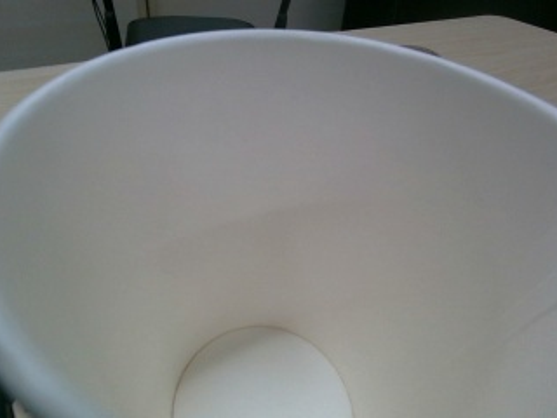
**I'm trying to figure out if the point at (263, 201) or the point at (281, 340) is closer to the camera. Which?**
The point at (263, 201).

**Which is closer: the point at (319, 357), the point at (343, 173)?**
The point at (343, 173).

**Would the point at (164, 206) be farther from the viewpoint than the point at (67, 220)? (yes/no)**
Yes.

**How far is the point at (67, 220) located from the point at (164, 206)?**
2.5 cm.

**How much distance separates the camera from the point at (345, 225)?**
10.1 cm.

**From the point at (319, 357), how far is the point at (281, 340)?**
1.5 cm.

